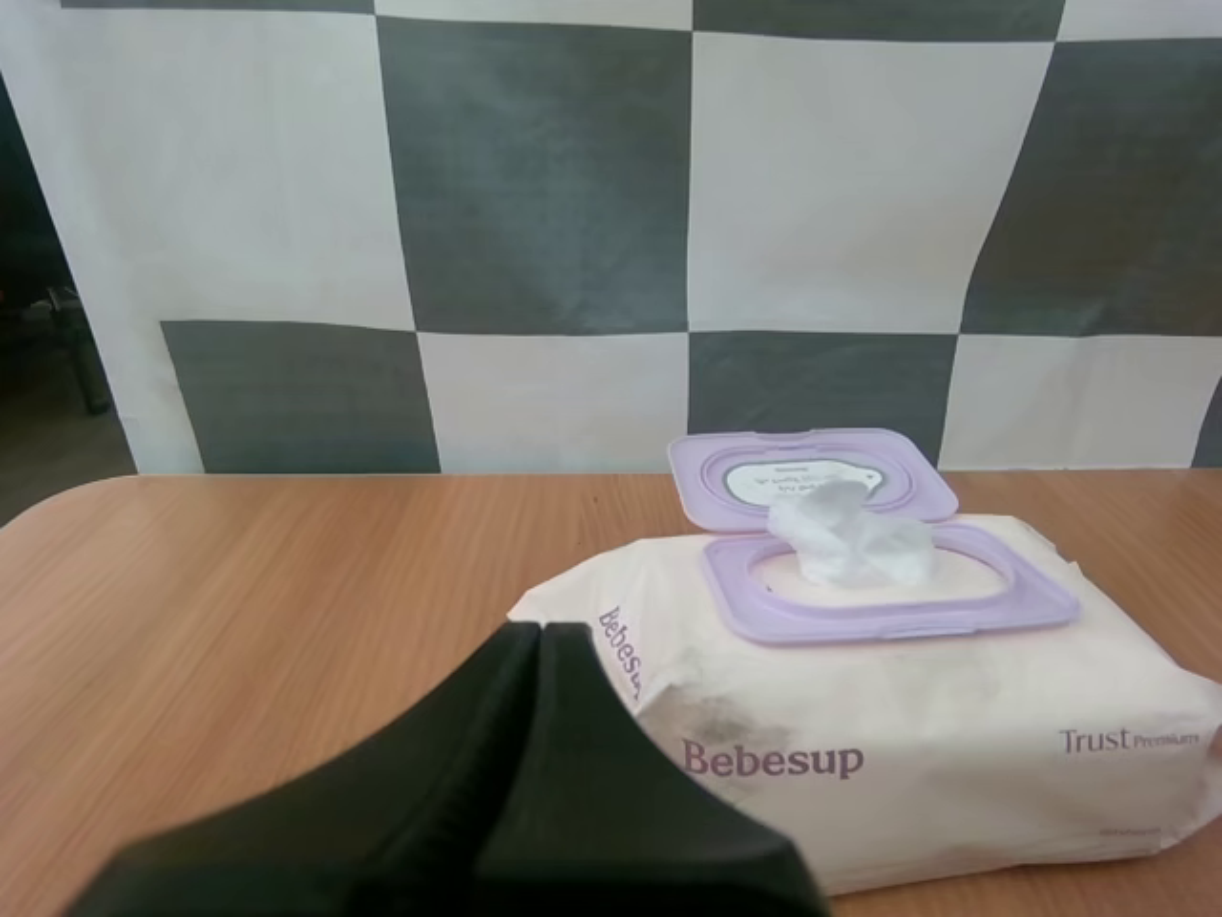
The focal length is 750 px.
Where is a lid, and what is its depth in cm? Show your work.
Location: (732, 476)
Endpoints: (678, 485), (934, 471)
Apparent span = √((934 − 678)² + (485 − 471)²) = 256 px
Actual span ≈ 10.1 cm
Distance = focal length × actual span / apparent span = 750 × 10.1 / 256 = 29.6 cm
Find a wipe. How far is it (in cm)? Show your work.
Location: (846, 545)
Endpoints: (770, 533), (930, 533)
Apparent span = 930 − 770 = 160 px
Actual span ≈ 5.2 cm
Distance = focal length × actual span / apparent span = 750 × 5.2 / 160 = 24.4 cm
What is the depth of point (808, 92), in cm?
35.2
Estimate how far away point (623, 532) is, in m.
0.38
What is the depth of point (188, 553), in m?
0.38
